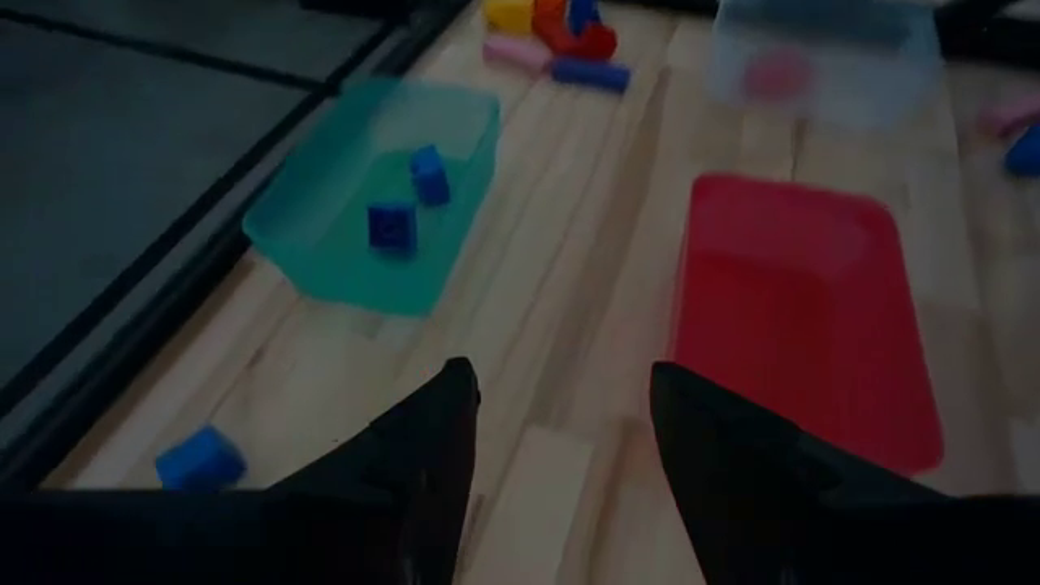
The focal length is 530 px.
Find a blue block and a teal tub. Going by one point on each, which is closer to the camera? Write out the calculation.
Blue block: pixel (392, 216), depth ≈ 37.8 cm
Teal tub: pixel (345, 171), depth ≈ 43.5 cm
Comparison: 37.8 < 43.5
Closer: blue block
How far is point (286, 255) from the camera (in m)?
0.329
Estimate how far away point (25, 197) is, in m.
1.689
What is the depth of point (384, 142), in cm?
46.1
